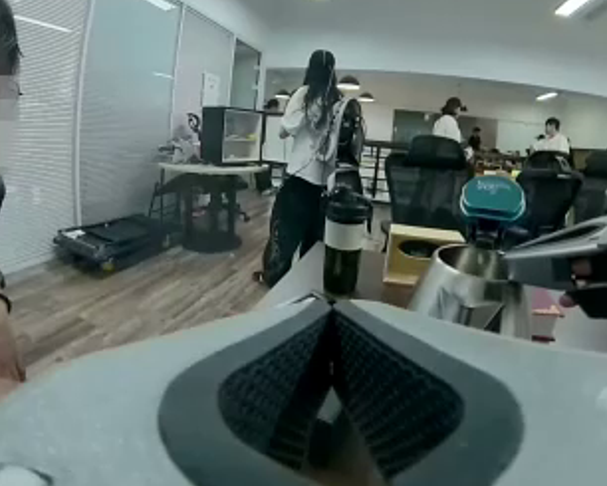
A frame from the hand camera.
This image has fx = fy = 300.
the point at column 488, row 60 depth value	3.29 meters
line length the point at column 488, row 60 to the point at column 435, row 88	1.03 meters
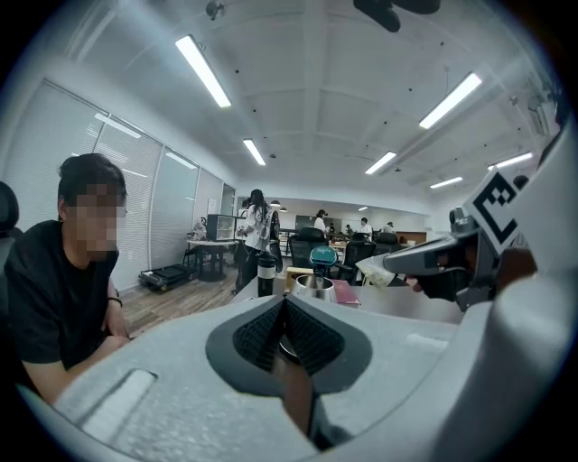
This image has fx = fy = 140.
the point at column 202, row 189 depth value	2.98 meters
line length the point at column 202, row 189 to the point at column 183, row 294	2.42 meters
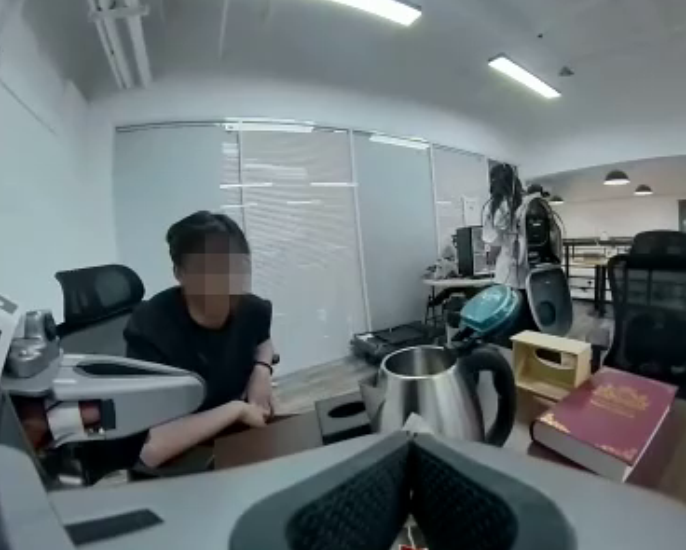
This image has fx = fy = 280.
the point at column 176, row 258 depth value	0.71 meters
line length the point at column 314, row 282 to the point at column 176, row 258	2.13 meters
